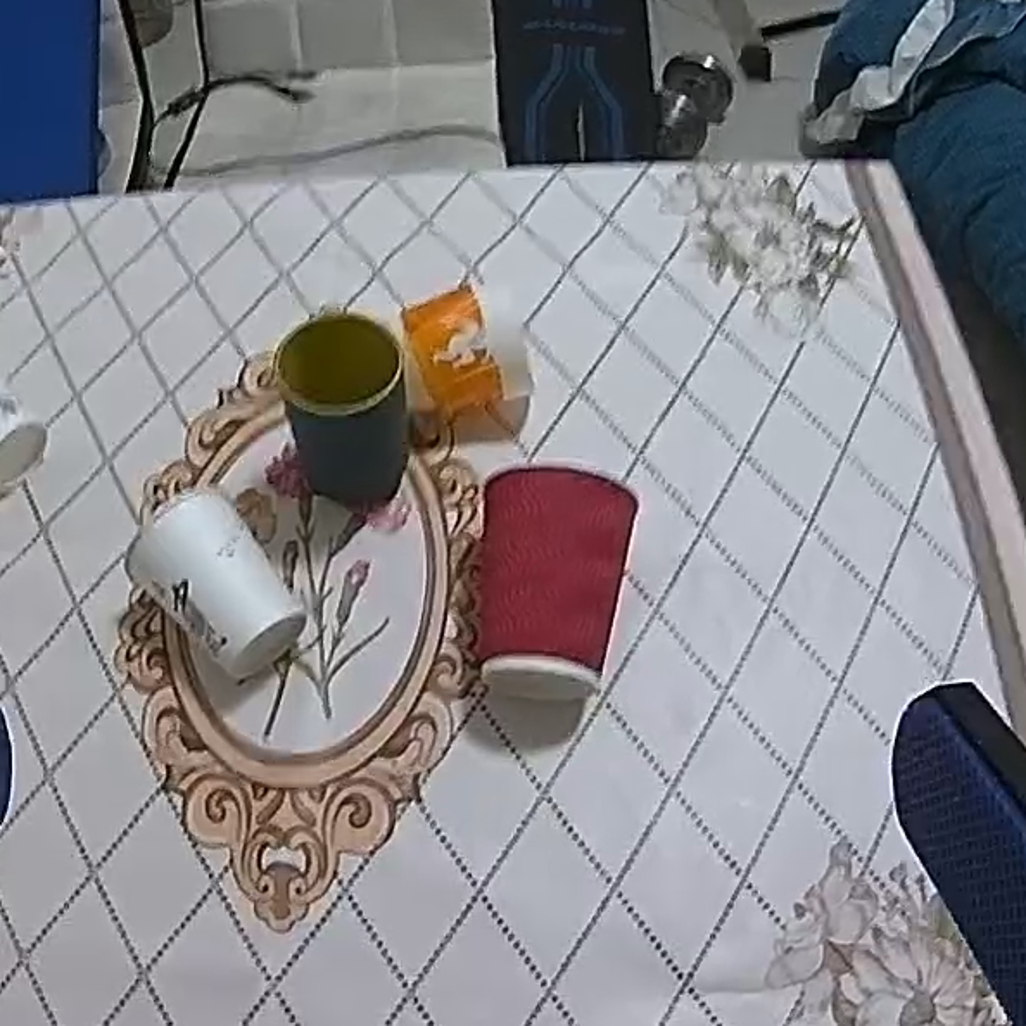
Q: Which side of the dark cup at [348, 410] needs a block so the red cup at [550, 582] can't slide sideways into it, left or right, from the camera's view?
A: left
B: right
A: B
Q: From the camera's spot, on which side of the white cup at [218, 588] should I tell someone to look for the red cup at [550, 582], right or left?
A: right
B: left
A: A
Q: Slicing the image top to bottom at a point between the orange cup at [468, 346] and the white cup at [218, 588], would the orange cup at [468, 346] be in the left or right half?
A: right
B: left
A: A
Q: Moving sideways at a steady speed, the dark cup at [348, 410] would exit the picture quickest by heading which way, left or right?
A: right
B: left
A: B
